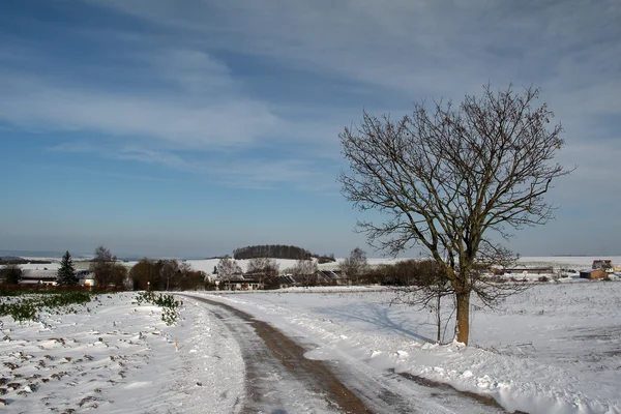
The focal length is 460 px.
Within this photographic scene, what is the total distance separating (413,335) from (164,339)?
33.3 feet

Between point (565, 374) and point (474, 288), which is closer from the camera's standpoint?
point (565, 374)

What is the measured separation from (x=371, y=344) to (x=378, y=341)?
47 centimetres

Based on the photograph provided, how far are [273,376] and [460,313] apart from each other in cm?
571

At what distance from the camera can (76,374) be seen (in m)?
9.45

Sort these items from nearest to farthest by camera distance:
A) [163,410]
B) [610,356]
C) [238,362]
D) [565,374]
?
[163,410], [565,374], [238,362], [610,356]

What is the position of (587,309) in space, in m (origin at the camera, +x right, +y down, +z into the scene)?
(18.80, 6.99, 31.06)

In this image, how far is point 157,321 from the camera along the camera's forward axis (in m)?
21.0

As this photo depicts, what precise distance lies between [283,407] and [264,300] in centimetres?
3621

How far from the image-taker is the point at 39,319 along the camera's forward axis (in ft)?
64.2

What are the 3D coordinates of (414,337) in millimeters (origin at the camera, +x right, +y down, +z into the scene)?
(4018, 5058, 17672)

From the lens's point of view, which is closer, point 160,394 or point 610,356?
point 160,394

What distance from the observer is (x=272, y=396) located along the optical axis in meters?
8.01

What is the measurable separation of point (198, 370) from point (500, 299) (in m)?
8.66

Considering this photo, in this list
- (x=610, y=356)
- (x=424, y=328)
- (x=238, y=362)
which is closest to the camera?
(x=238, y=362)

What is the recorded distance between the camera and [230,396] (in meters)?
8.00

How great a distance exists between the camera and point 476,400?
7719 millimetres

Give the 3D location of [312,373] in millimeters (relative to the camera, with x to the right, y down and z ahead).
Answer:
(34, 3617, 9961)

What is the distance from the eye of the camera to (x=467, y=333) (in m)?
12.4

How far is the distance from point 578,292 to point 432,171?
1936 inches

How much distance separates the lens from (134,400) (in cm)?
785

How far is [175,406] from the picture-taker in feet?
24.4
